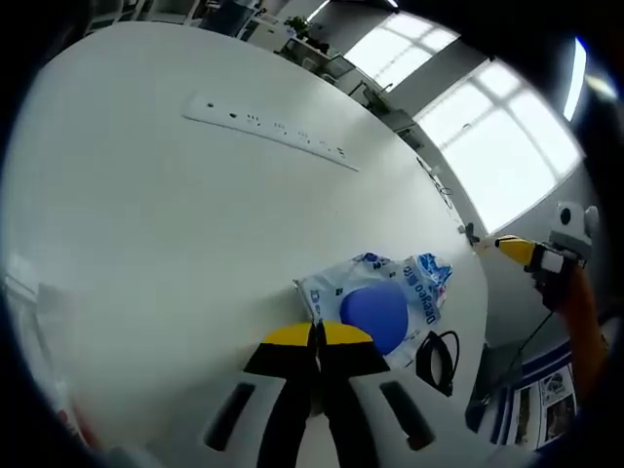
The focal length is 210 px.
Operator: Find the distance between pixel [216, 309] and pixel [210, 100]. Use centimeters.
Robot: around 24.4 cm
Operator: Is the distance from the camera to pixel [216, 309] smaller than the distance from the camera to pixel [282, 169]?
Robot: yes
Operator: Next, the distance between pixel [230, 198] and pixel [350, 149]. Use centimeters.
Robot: around 30.2 cm
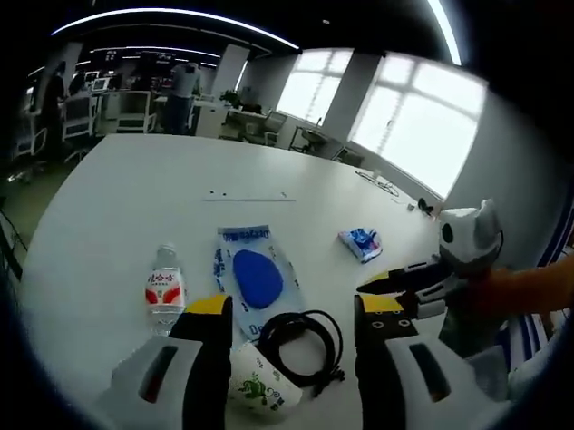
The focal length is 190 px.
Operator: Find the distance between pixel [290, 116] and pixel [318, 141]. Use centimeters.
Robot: around 135.9 cm
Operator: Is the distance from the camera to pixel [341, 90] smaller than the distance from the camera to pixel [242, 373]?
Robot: no
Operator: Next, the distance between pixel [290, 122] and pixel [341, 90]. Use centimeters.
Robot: around 135.1 cm
